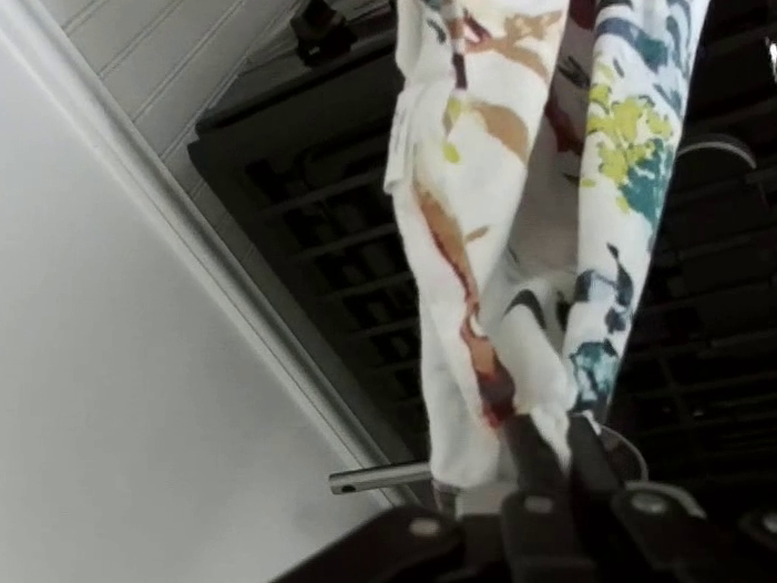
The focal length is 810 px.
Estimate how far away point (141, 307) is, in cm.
73.3
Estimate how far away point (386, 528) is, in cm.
12.0
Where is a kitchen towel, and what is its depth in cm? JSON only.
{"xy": [531, 310], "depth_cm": 16.5}
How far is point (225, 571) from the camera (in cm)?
74.9
